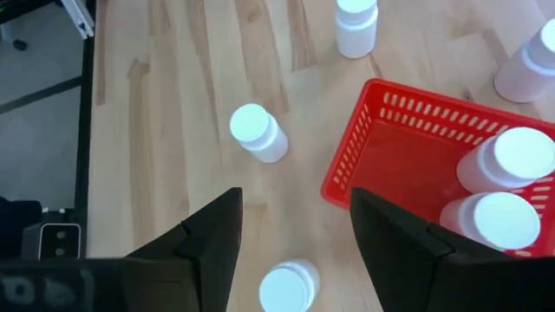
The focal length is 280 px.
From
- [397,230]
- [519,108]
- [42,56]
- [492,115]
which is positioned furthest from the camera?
[42,56]

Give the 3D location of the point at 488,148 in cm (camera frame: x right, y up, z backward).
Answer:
(14.9, 0.4, -19.6)

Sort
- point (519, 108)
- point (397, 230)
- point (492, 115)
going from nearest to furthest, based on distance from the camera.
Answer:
point (397, 230), point (492, 115), point (519, 108)

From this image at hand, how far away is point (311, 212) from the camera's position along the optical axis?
0.918ft

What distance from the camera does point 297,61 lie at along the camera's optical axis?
13.03 inches

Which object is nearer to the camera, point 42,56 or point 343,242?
point 343,242

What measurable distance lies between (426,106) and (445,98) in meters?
0.017

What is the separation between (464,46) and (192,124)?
30.8 centimetres

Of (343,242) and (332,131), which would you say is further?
(332,131)

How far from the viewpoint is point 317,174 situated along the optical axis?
289mm

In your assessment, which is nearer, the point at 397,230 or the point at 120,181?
the point at 397,230

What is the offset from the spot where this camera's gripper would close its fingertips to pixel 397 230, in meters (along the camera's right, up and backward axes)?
(0.021, -0.001, 0.035)

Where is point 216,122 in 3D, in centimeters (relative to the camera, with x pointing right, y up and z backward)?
(-7.1, 3.8, -33.6)

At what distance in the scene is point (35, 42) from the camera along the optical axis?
1.808 m

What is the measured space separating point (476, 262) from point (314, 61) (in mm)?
299

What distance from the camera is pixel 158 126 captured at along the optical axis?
1.168 ft

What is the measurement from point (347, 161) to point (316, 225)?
0.236 ft

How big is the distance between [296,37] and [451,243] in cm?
32.0

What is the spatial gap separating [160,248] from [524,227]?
212 mm

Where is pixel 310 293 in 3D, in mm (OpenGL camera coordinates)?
(25, -103, -208)

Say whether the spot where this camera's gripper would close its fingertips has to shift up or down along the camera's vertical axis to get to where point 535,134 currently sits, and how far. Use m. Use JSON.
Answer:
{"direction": "up", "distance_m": 0.031}

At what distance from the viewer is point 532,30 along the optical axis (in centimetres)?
27.3

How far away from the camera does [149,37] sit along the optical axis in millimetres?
404

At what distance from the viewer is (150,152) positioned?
13.72 inches

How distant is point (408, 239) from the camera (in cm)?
7.0

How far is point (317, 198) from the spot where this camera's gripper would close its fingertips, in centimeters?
17.8

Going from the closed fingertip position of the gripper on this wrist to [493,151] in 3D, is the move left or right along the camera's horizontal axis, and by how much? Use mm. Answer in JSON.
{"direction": "right", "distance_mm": 137}
